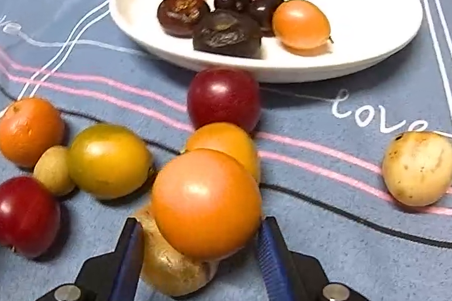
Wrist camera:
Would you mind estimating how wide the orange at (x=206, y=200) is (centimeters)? Approx. 3.5 centimeters.
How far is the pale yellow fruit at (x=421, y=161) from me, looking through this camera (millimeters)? Approx. 135 millimeters.
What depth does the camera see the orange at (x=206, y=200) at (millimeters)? Approx. 104 millimeters.
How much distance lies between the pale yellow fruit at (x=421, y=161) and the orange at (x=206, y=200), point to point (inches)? Approx. 4.0 inches.
